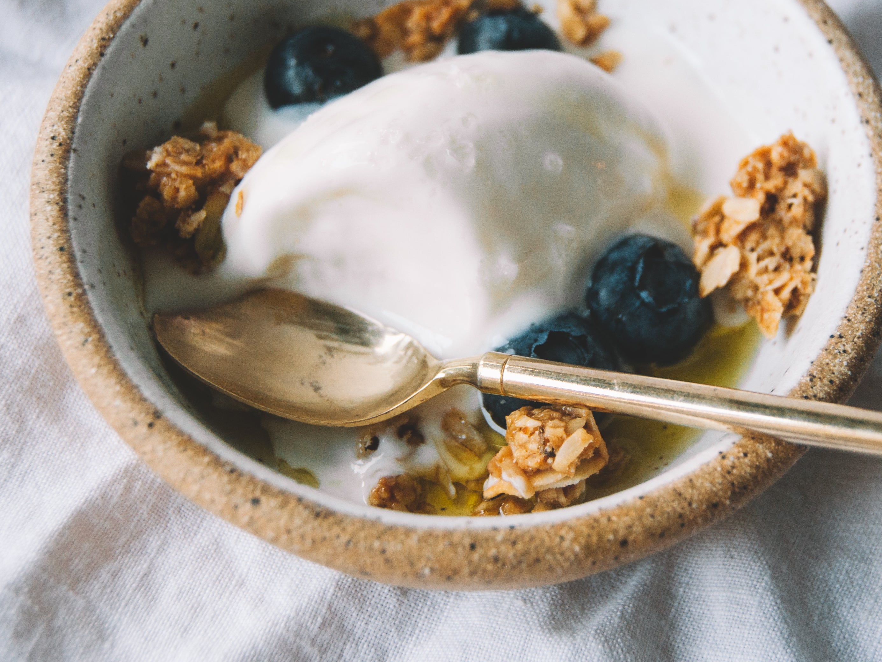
What width must the gripper clear to close on the granola crumb at [764, 233]? Tell me briefly.
The granola crumb at [764, 233]: about 0.019 m.
Estimate the distance from the camera to the granola crumb at [764, 233]. Tell me briefly.
0.198 m or so.
Tell me how far into the scene the breakfast bowl with yogurt at [470, 201] sits, measured from the camera. Use a full sentence.
The camera is 0.189 m from the breakfast bowl with yogurt at [470, 201].
